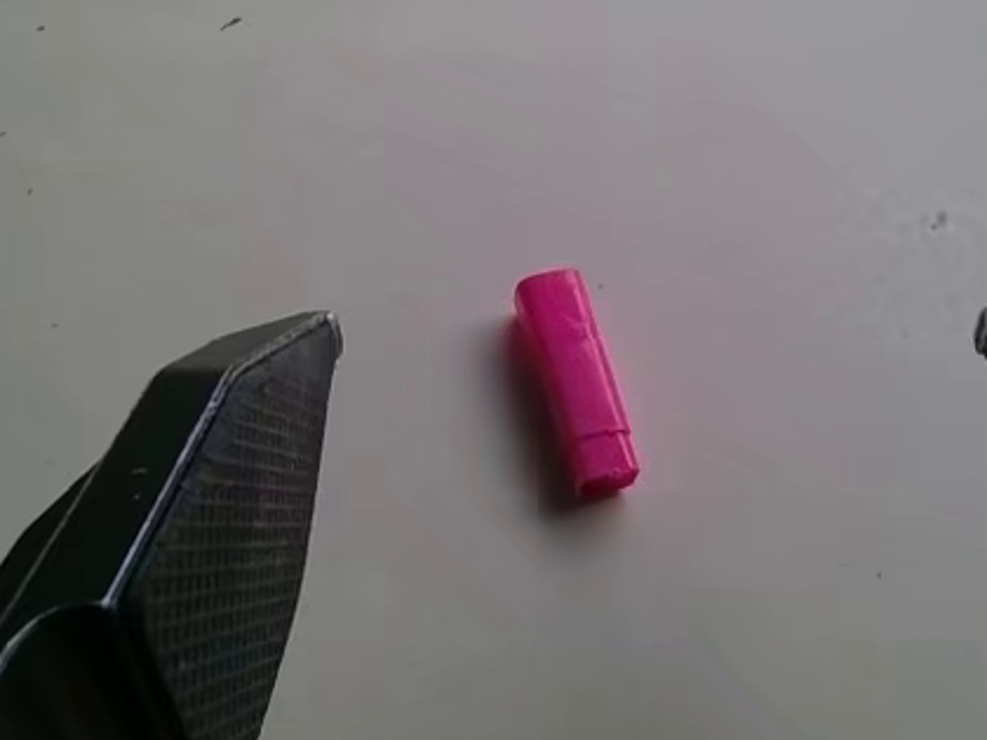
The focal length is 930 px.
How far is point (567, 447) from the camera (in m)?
0.138
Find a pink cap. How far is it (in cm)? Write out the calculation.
Position in the image: (574, 384)
Endpoints: (541, 272), (614, 491)
Apparent size = sqrt((614 - 541)^2 + (491 - 272)^2) = 231 px
Actual size: about 3.6 cm
Distance from the camera = focal length * actual size / apparent size = 930 * 3.6 / 231 = 14.5 cm
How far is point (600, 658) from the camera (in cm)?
12.5
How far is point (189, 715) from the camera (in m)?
0.063
